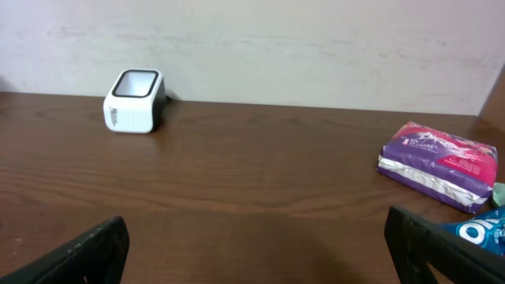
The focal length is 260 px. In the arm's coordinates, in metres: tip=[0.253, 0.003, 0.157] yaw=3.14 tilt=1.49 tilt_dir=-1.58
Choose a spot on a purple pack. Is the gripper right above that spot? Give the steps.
Purple pack: at (444, 164)
Going straight down, the gripper lands: below the picture
Offset right in the picture ~ 0.263 m
Offset up in the picture ~ 0.215 m
Picture right, in the arm's axes = (cos(yaw), sin(yaw)) = (cos(3.14), sin(3.14)) = (-1.000, 0.002)
Picture up, in the arm's axes = (-sin(yaw), cos(yaw)) = (-0.002, -1.000)
Move = offset right * picture right + offset up * picture up = 0.263 * (-1.000, 0.002) + 0.215 * (-0.002, -1.000) = (-0.263, -0.214) m
Goal = tip + move = (0.253, 0.003) + (-0.263, -0.214) = (-0.010, -0.211) m
Length of the move = sqrt((-0.263)**2 + (-0.214)**2) = 0.339 m
Lined up (within 0.02 m)? 0.339 >= 0.02, so no
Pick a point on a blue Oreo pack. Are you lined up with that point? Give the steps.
Blue Oreo pack: at (483, 229)
Going straight down, the gripper lands: below the picture
Offset right in the picture ~ 0.252 m
Offset up in the picture ~ 0.124 m
Picture right, in the arm's axes = (cos(yaw), sin(yaw)) = (cos(3.14), sin(3.14)) = (-1.000, 0.002)
Picture up, in the arm's axes = (-sin(yaw), cos(yaw)) = (-0.002, -1.000)
Move = offset right * picture right + offset up * picture up = 0.252 * (-1.000, 0.002) + 0.124 * (-0.002, -1.000) = (-0.252, -0.123) m
Goal = tip + move = (0.253, 0.003) + (-0.252, -0.123) = (0.001, -0.120) m
Length of the move = sqrt((-0.252)**2 + (-0.123)**2) = 0.280 m
Lined up (within 0.02 m)? 0.280 >= 0.02, so no
